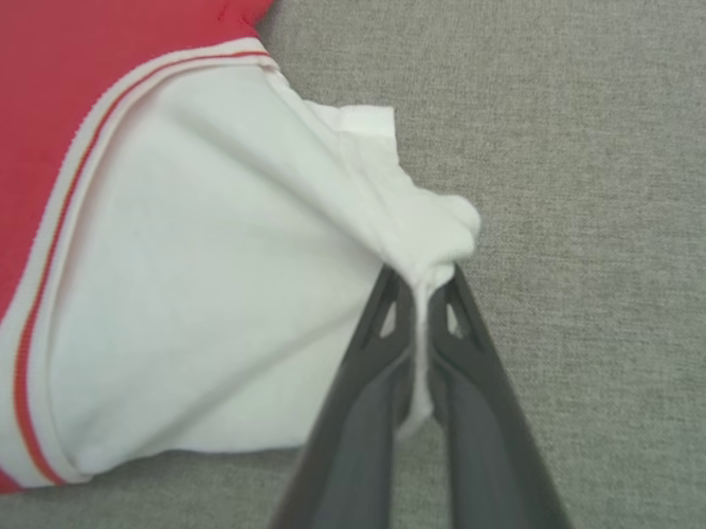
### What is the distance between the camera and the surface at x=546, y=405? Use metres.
0.134 m

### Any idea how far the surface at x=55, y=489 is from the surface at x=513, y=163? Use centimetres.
16.4 cm

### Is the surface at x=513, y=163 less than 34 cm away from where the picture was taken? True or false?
True

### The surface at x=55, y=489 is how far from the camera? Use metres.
0.152 m

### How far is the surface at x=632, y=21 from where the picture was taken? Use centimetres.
18.8 cm

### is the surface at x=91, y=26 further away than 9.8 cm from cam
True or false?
True

